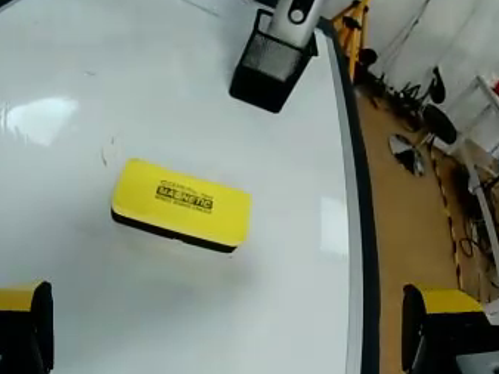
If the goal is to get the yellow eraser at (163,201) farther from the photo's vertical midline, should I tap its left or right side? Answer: right
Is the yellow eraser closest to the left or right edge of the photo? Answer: left
